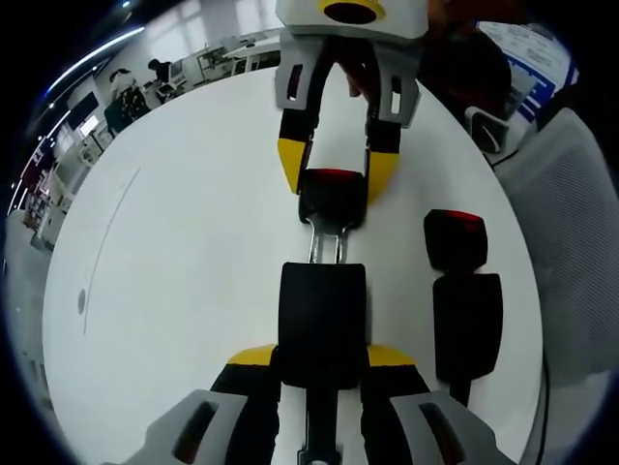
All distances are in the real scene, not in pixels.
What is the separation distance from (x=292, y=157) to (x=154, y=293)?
0.579 feet

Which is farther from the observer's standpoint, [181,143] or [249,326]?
[181,143]

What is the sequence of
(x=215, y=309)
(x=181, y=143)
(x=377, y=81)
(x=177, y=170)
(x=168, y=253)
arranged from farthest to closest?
1. (x=181, y=143)
2. (x=177, y=170)
3. (x=168, y=253)
4. (x=215, y=309)
5. (x=377, y=81)

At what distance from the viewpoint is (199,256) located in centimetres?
16.0

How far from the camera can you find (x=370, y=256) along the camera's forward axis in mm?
151

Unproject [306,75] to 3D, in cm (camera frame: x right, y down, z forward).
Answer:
(-0.7, -11.1, 10.0)

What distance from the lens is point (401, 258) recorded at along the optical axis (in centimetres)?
14.8

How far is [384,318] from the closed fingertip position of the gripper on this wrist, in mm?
46

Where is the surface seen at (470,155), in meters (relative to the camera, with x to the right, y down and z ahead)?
(0.209, -0.122, 0.201)

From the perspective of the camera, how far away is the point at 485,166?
193mm

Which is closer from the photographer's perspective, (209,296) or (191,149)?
(209,296)

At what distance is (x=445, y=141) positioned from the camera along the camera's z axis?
212mm

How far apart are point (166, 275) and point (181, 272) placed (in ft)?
0.065

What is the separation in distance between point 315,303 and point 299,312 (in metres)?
0.010

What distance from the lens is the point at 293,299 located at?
0.108m

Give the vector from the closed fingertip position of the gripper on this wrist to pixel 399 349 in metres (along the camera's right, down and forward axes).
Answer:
(0.053, 0.013, 0.004)

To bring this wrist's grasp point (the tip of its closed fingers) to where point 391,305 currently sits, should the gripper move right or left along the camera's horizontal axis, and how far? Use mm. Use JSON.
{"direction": "right", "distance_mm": 49}

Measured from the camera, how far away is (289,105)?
11.5 cm

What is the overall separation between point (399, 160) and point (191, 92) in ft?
2.106

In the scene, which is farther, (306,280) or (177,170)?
(177,170)

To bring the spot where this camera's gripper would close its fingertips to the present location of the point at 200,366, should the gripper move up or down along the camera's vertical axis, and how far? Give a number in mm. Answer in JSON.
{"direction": "down", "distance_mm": 36}

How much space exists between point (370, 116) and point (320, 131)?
0.121 metres

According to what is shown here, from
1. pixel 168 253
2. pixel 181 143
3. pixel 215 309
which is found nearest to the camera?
pixel 215 309

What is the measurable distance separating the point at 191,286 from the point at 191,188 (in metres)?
0.118

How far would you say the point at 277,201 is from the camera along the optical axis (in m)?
0.178

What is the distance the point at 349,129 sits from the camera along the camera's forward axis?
0.729 feet

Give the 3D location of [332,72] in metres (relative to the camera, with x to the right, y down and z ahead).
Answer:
(0.034, -0.389, 0.339)
